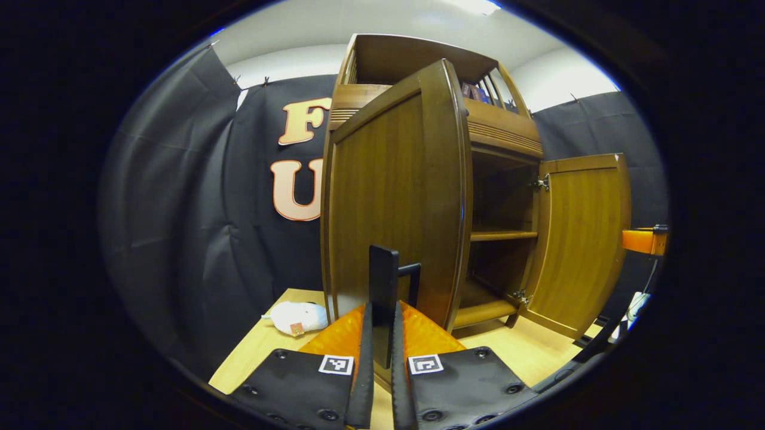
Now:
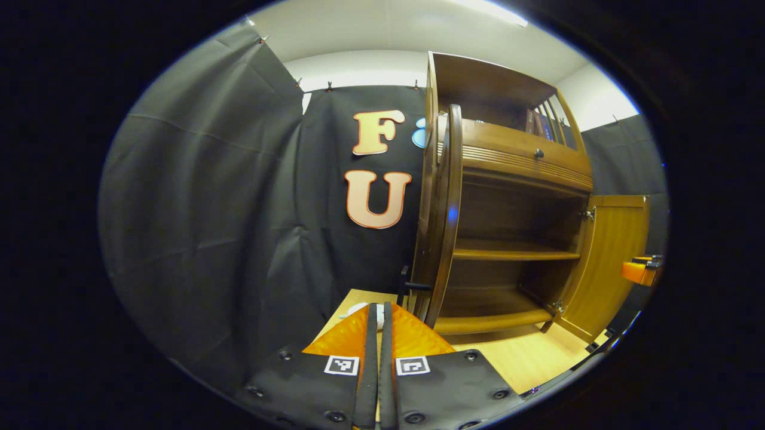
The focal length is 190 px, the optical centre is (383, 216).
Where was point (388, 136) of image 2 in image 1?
[315, 123]
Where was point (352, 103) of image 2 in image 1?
[285, 95]
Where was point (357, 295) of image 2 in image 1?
[292, 294]
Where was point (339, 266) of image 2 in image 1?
[274, 265]
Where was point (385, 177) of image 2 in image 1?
[309, 165]
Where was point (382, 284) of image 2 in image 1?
[319, 282]
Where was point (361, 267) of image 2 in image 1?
[294, 265]
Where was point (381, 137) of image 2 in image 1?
[308, 125]
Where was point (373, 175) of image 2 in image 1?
[298, 164]
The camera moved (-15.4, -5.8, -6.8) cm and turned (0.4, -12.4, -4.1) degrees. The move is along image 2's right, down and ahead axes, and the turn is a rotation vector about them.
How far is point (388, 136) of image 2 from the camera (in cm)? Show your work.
Same point in image 1: (315, 123)
Lens distortion: too large to triangulate
Depth ≈ 94.3 cm
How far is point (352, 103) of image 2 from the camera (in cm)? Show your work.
Same point in image 1: (285, 95)
Lens distortion: too large to triangulate
Depth ≈ 97.8 cm
